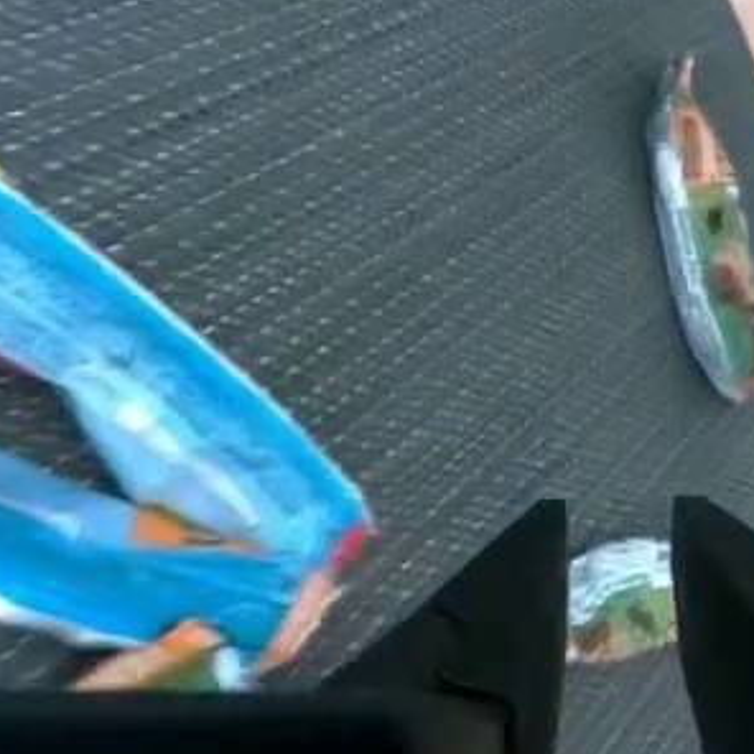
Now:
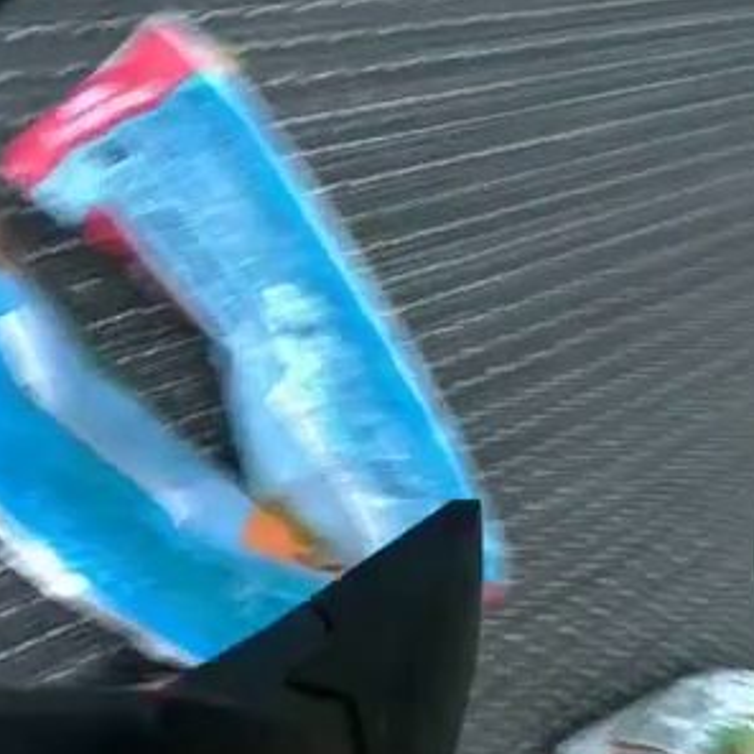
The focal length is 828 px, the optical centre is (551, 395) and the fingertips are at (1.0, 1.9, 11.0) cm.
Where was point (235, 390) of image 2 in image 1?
[85, 419]
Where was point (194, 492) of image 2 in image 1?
[79, 511]
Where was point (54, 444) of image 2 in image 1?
out of view
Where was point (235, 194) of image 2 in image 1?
[35, 266]
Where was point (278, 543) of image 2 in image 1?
[164, 534]
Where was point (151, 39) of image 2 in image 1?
out of view
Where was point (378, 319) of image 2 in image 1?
[196, 334]
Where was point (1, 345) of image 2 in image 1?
out of view
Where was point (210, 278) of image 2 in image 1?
[33, 336]
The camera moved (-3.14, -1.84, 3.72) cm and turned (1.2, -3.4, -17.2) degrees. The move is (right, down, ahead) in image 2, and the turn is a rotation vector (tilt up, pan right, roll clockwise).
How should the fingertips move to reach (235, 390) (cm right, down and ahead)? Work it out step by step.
Same point in image 1: (85, 419)
Lens distortion: small
Without the rotation = (85, 419) rotated by (-1.2, 3.4, 17.2) degrees = (158, 308)
Shift in y = 308 − 390 = -82 px
Pixels from centre = 308 − 395 = -87 px
Depth = (focal length × move down − pixels from centre × move ahead) / shift = (828 × (-1.84) − (-87) × 3.72) / (-82) = (-1523.52 − (-323.64)) / (-82) = -1199.88 / (-82) = 14.6 cm
Right of the camera = (x − centre x) × depth / focal length = (235 − 551) × 14.6 / 828 = -5.6 cm
Down from the camera = (y − centre y) × depth / focal length = (390 − 395) × 14.6 / 828 = -0.1 cm
Offset = (right, down, depth) − fingertips = (-5.6, -0.1, 14.6) − (1.0, 1.9, 11.0) = (-6.6, -2.0, 3.6) cm
If I closed now, would that point be between the fingertips? no
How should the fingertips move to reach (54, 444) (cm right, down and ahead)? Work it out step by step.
Same point in image 1: out of view, so can't triangulate
Depth by eye ≈ 12.8 cm
Right of the camera = (x − centre x) × depth / focal length = (54 − 551) × 12.8 / 828 = -7.7 cm
Down from the camera = (y − centre y) × depth / focal length = (444 − 395) × 12.8 / 828 = 0.8 cm
Offset = (right, down, depth) − fingertips = (-7.7, 0.8, 12.8) − (1.0, 1.9, 11.0) = (-8.7, -1.1, 1.8) cm
If I closed now, would that point be between the fingertips? no
